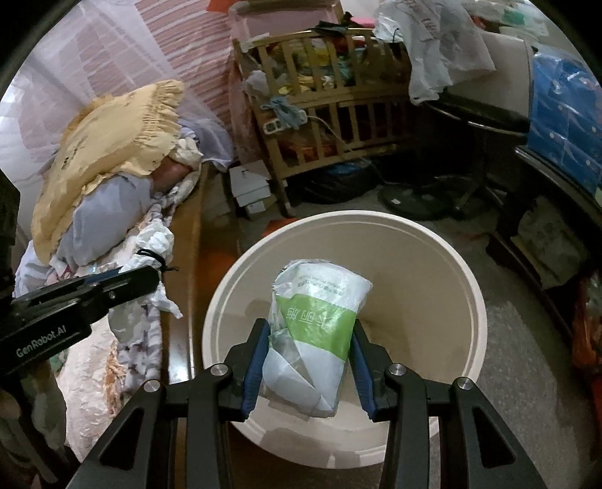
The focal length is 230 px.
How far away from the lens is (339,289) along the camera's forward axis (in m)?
0.113

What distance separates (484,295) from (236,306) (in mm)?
760

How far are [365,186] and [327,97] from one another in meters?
0.472

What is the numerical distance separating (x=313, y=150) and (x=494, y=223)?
0.889m

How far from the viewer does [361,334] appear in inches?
3.99

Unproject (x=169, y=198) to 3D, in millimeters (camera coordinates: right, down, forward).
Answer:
(-282, -144, 419)

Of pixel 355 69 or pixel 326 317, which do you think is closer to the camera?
pixel 326 317

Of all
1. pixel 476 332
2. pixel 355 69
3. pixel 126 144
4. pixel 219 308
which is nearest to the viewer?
pixel 476 332

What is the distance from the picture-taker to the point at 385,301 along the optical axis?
352 mm

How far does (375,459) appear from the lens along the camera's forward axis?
10.5 cm

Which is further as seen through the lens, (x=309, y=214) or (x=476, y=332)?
(x=309, y=214)

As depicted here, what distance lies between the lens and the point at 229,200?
3.322 ft

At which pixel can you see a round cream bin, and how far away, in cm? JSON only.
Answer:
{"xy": [466, 300], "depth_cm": 17.6}

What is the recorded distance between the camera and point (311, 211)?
1.077 meters

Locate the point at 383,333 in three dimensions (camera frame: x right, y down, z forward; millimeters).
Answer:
(147, 122, 392)

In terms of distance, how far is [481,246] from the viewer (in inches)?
28.32

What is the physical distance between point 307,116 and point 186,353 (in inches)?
35.47

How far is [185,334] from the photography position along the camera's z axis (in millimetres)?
212

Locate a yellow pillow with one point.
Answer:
(112,151)
